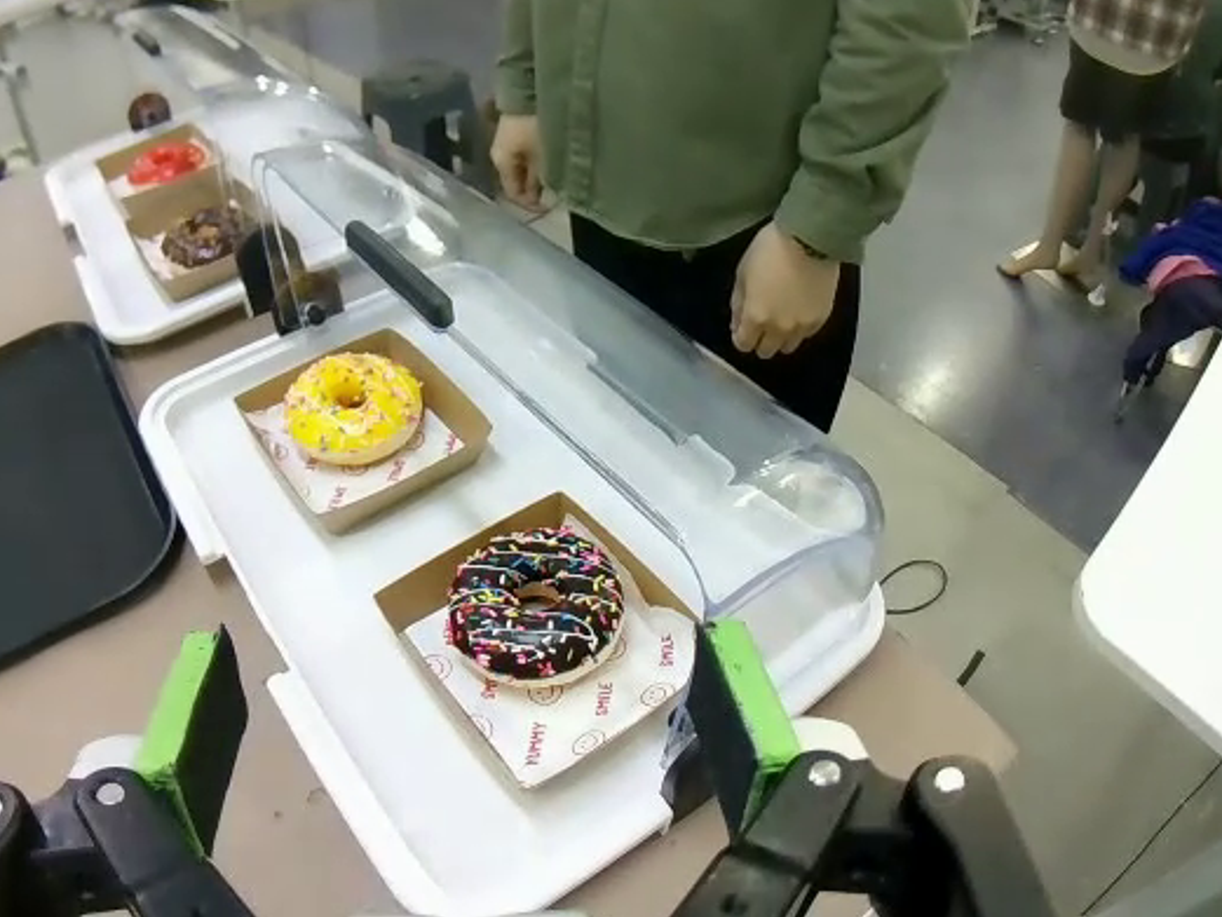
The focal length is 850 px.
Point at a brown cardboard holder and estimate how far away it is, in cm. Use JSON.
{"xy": [453, 406], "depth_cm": 57.5}
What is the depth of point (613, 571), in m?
0.45
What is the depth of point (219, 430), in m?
0.59
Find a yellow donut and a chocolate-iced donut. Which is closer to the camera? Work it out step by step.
Yellow donut: at (355, 406), depth ≈ 57.8 cm
Chocolate-iced donut: at (535, 599), depth ≈ 43.1 cm
Comparison: 43.1 < 57.8
Closer to the camera: chocolate-iced donut
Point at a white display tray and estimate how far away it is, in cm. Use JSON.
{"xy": [467, 845], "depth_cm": 37.0}
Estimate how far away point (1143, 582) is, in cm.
43.7
